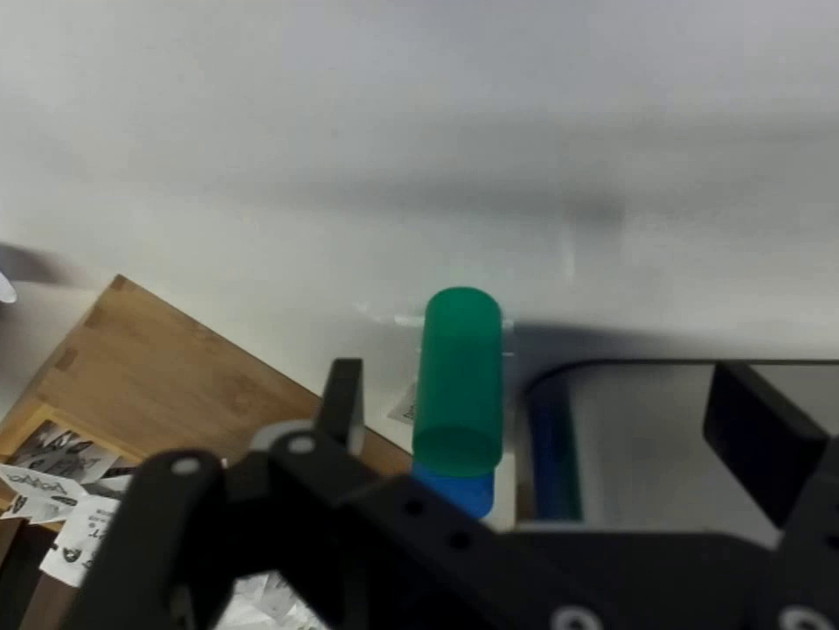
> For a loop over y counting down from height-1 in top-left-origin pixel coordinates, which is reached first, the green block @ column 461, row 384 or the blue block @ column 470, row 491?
the blue block
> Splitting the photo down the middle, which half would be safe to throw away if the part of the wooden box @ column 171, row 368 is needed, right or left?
right
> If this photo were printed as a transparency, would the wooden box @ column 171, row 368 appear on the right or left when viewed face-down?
right
